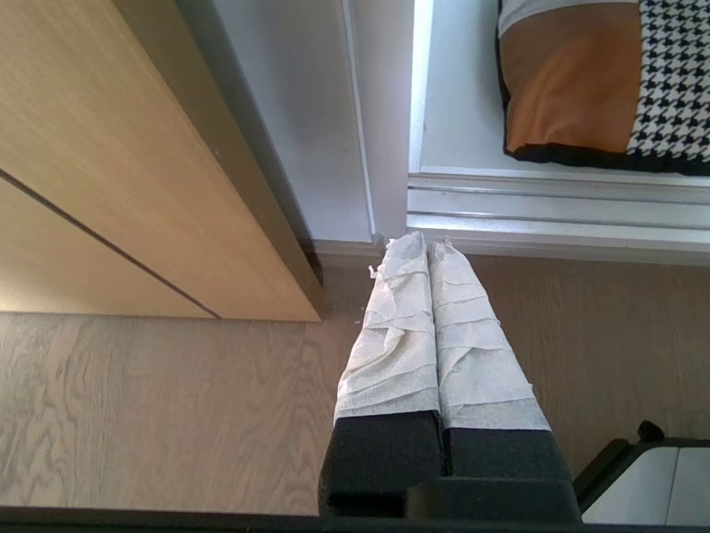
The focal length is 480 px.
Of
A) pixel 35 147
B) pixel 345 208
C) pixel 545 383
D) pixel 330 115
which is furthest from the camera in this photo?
pixel 545 383

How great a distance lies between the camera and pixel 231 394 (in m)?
0.689

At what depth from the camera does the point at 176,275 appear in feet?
1.701

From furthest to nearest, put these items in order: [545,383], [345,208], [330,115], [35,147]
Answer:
[545,383], [345,208], [330,115], [35,147]

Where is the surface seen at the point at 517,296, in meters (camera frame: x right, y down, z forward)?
(0.247, 0.045, 0.720)

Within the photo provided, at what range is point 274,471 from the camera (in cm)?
65.0

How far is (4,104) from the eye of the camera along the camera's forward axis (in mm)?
259

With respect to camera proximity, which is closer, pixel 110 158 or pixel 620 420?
pixel 110 158

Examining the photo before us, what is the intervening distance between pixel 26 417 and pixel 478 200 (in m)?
0.716

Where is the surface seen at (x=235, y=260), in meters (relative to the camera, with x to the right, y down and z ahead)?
(-0.112, -0.006, 0.462)

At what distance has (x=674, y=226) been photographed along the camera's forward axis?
0.668 metres

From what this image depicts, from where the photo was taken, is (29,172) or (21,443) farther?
(21,443)

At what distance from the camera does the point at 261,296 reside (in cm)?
58.1

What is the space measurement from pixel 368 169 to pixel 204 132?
264mm

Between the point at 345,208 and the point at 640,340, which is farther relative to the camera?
the point at 640,340

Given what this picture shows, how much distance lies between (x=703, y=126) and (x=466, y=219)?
32.1cm

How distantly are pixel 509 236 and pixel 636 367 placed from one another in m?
0.263

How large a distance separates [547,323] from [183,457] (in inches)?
21.66

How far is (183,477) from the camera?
0.653 m

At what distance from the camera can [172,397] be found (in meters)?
0.692

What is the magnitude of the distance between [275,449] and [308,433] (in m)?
0.048

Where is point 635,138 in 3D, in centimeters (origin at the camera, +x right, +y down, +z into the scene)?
(36.6, -16.7, 61.0)

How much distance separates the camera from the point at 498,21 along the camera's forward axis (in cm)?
73.8
